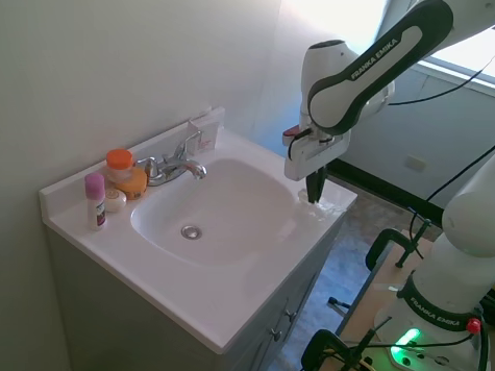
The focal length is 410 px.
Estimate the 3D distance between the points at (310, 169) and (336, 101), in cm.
21.2
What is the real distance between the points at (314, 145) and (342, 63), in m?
0.165
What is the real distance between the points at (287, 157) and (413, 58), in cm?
30.6
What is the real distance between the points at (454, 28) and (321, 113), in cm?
21.6
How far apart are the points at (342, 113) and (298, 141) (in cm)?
15.6
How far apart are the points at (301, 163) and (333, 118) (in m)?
0.159
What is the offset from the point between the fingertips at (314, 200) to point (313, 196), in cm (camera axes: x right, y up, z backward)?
-0.9, 0.8, 2.4
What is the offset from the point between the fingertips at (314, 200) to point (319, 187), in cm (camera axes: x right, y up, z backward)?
0.6, 3.0, 2.4
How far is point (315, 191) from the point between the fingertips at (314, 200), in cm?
4.2
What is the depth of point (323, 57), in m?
0.760
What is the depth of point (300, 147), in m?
0.832
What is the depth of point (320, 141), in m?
0.863
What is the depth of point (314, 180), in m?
0.922
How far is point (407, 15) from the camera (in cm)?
58.4
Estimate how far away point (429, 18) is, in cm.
56.3
